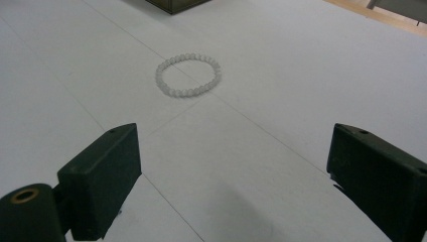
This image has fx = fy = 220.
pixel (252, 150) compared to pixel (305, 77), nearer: pixel (252, 150)
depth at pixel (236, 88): 21 centimeters
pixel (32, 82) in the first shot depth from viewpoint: 20 centimeters
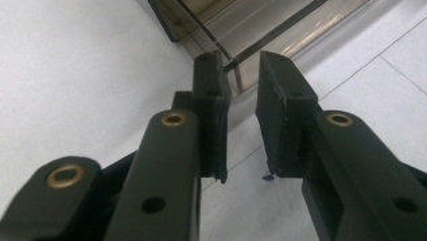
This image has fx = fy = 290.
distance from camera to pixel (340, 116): 8 centimeters
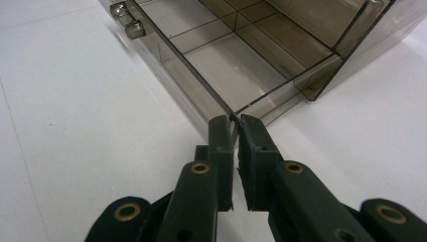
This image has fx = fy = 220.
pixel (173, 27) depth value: 18 centimeters
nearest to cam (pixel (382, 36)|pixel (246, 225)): pixel (246, 225)
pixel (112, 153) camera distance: 12 centimeters
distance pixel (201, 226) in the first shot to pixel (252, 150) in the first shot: 7 centimeters
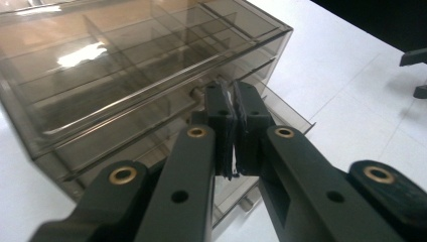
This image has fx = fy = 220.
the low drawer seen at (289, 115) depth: 29 centimeters
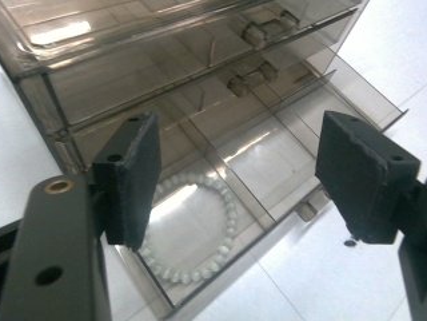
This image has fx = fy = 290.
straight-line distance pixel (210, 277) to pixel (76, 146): 10 centimeters
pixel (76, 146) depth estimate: 13 centimeters
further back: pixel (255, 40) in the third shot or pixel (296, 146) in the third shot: pixel (255, 40) in the third shot
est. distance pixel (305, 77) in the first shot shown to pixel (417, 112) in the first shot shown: 11 centimeters
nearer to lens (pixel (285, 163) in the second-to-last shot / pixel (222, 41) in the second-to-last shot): pixel (285, 163) in the second-to-last shot
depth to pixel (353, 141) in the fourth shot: 28 centimeters
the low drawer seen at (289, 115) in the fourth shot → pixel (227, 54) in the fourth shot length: 15 centimeters
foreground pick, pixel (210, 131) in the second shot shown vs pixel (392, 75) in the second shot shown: pixel (210, 131) in the second shot shown
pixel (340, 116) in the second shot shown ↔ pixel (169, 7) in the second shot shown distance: 8 centimeters
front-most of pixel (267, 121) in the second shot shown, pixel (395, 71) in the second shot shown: pixel (267, 121) in the second shot shown
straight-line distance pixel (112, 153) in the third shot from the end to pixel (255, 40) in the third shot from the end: 13 centimeters
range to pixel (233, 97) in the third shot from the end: 14 centimeters
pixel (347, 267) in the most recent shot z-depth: 18 centimeters
